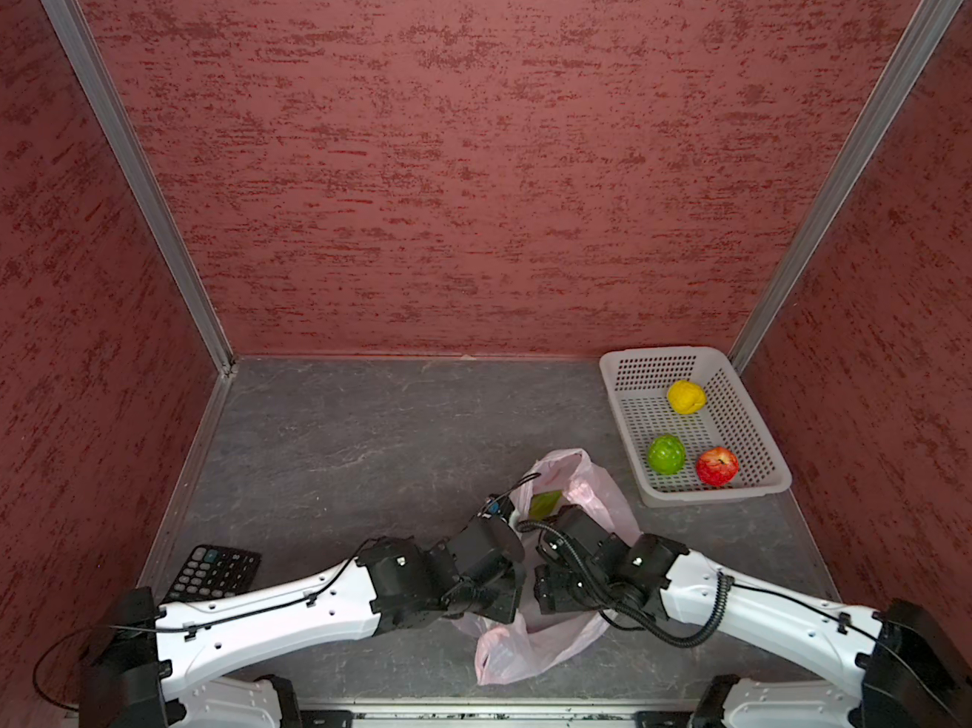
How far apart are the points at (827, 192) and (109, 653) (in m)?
1.220
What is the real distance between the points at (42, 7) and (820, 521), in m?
1.475
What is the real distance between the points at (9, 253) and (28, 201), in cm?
8.0
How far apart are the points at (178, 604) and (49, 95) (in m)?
0.747
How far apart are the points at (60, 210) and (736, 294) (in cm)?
122.3
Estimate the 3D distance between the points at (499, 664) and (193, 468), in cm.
75.2
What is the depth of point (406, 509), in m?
0.993
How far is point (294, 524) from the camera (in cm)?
97.4
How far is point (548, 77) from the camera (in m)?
0.809
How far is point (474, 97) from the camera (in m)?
0.832
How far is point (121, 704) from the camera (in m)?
0.390
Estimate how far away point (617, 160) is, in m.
0.909
